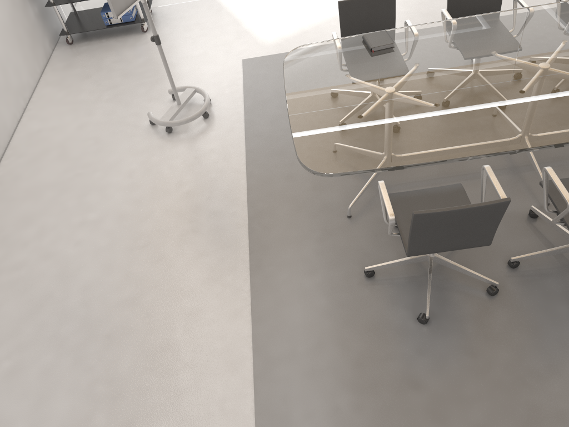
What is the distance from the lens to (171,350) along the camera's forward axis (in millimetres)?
2750

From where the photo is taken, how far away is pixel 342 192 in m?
3.39

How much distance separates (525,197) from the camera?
10.3 ft

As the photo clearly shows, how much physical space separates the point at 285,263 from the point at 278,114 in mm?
1537

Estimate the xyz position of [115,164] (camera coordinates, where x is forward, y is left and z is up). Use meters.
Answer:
(3.93, 1.35, 0.39)

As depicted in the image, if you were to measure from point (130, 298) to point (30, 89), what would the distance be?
2.94 m

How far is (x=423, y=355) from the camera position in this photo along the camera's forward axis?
2.54 meters

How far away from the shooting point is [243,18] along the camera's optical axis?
535cm

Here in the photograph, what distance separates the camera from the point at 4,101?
4357 millimetres

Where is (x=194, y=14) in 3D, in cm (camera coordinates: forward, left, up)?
(558, 102, 226)

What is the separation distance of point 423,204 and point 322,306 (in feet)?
2.63

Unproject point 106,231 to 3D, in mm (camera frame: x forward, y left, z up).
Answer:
(3446, 1245, -122)

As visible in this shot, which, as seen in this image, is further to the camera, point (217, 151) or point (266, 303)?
point (217, 151)

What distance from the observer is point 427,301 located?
8.69 ft

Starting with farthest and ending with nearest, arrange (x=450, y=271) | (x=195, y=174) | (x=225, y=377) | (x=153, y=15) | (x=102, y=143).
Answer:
(x=153, y=15) > (x=102, y=143) > (x=195, y=174) > (x=450, y=271) > (x=225, y=377)

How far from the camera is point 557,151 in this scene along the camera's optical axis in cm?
339

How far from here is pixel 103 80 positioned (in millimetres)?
4844

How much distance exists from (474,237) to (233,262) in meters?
1.46

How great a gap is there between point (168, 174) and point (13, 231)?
3.85ft

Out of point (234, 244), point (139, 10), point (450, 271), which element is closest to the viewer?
point (450, 271)

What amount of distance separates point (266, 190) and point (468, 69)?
1.52 m

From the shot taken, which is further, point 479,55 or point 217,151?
point 217,151
